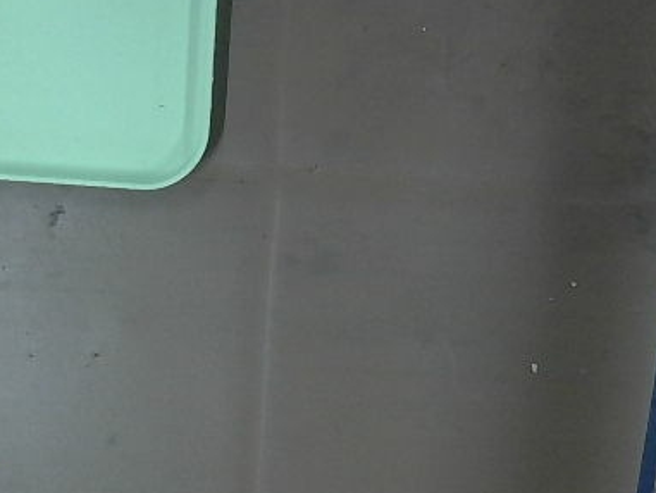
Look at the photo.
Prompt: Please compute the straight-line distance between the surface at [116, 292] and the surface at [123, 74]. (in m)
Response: roughly 0.119 metres

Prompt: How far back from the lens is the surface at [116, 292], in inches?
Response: roughly 17.4 inches

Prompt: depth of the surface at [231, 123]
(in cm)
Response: roughly 43.4 centimetres

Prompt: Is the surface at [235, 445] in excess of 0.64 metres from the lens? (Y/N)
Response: N

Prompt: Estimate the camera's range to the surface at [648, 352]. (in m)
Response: roughly 0.476 metres

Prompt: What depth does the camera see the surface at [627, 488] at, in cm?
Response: roughly 48.7 centimetres

